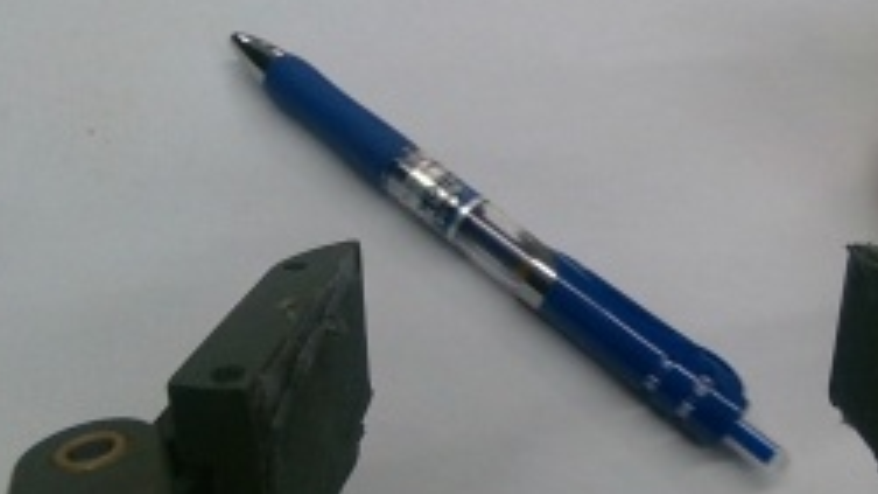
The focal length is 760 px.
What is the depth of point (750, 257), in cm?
17.5
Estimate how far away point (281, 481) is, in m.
0.07
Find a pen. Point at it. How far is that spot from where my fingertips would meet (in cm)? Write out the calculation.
Where the fingertips would meet: at (592, 297), depth ~ 11.2 cm
Pen: at (498, 254), depth ~ 15.3 cm
Ahead = object depth - fingertip depth = 15.3 - 11.2 = 4.1 cm
Right of the fingertips ~ -1.5 cm
Down from the fingertips ~ -0.8 cm
Straight-line distance = sqrt(ahead**2 + right**2 + down**2) = sqrt(4.1**2 + (-1.5)**2 + (-0.8)**2) = 4.4 cm
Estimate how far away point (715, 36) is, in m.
0.22
